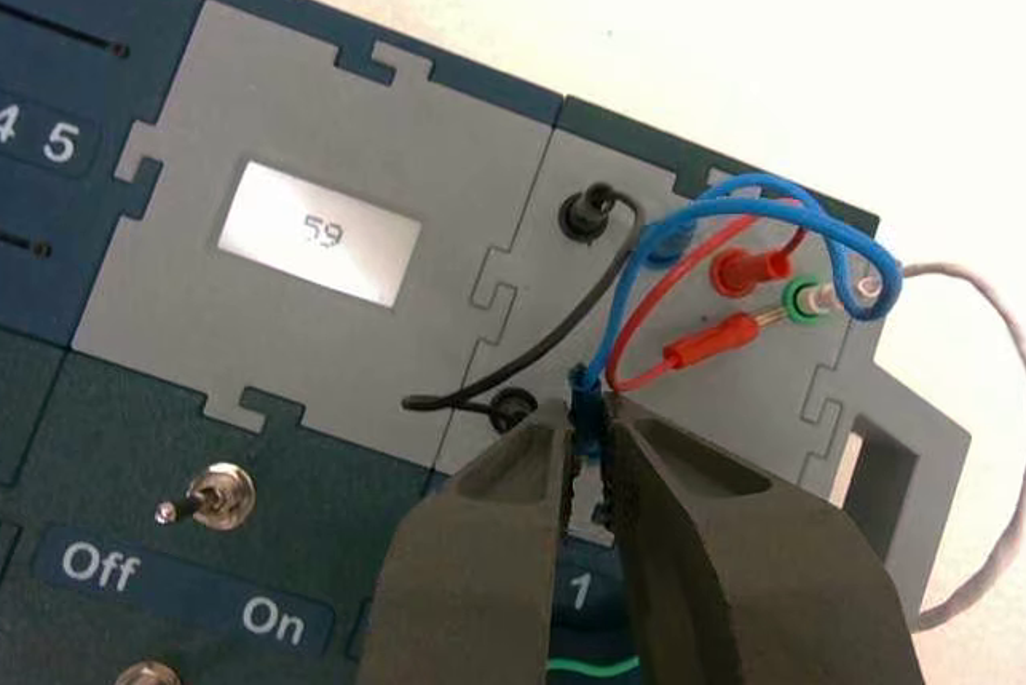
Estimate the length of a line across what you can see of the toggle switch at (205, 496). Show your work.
True size ≈ 1.4 cm
Edge pixels: (205, 468), (205, 526)
Size in pixels = 526 - 468 = 58 px
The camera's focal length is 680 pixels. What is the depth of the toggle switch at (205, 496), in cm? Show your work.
Distance = focal length × true size / size in pixels = 680 × 1.4 / 58 = 16.4 cm
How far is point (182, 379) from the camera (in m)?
0.179
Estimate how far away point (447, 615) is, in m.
0.069
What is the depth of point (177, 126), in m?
0.181
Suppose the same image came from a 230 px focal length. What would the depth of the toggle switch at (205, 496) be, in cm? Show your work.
Distance = focal length × true size / size in pixels = 230 × 1.4 / 58 = 5.6 cm
